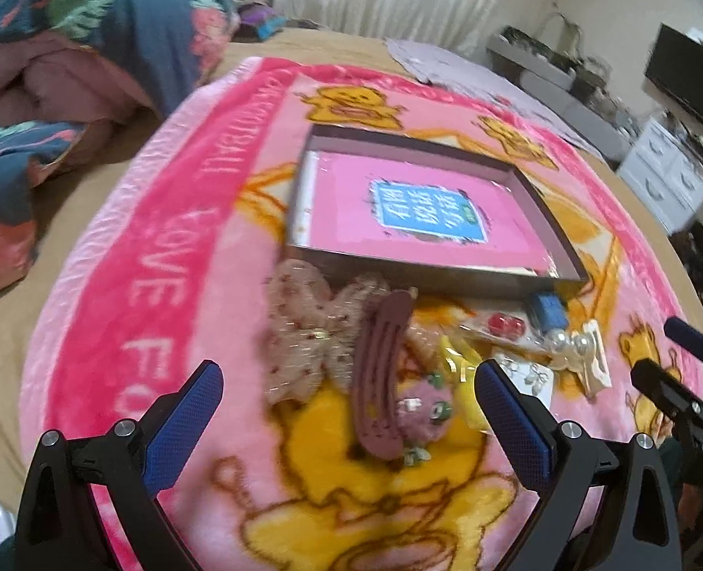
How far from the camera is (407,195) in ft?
1.098

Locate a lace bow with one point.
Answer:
(308, 331)

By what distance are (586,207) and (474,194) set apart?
0.306 meters

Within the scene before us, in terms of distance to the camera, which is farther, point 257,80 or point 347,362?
point 257,80

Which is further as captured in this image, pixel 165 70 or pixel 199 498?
pixel 165 70

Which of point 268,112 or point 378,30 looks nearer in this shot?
point 268,112

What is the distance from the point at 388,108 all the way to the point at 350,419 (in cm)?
54.3

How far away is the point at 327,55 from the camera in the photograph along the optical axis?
793mm

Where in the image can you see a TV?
(692, 96)

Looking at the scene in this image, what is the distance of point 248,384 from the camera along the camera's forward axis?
18.1 cm

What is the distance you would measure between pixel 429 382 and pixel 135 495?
0.535 feet

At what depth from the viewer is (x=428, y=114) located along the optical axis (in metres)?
0.536

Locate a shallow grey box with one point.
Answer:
(412, 273)

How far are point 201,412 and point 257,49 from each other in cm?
112.8

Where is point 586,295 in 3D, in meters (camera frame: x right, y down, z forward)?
(0.293, 0.014, 0.301)

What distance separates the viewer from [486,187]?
39.1 cm

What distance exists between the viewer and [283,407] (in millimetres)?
175

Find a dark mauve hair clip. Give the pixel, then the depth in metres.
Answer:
[377, 371], 0.182 metres

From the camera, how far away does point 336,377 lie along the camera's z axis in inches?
7.10

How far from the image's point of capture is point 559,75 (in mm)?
1517

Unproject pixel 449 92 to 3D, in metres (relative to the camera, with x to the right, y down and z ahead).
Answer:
(0.254, -0.494, 0.651)
